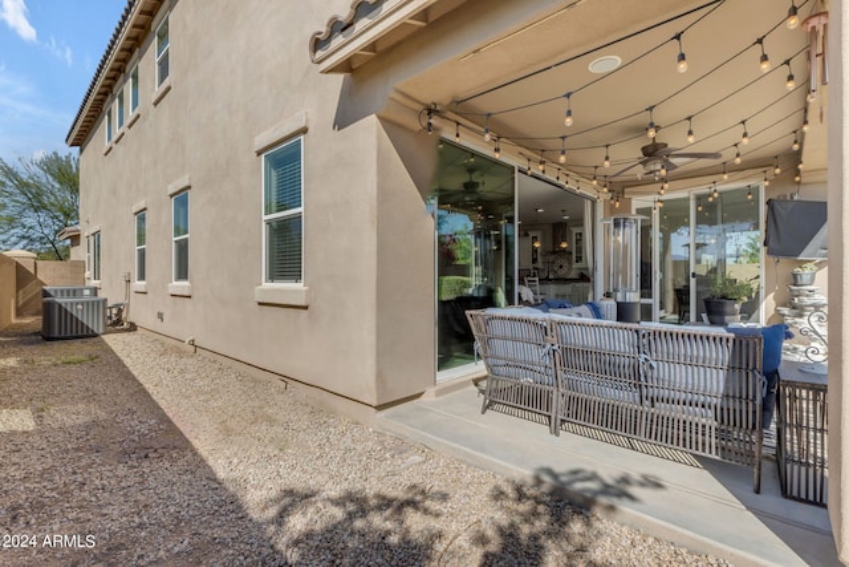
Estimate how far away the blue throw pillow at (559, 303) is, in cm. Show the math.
Endpoints: (542, 304), (572, 303)
Real size: about 36.3 cm
Size in the image = sqrt((572 - 542)^2 + (304 - 303)^2) = 30 px
Focal length: about 410 px
Distance = focal length * real size / size in the image = 410 * 36.3 / 30 = 496.1 cm
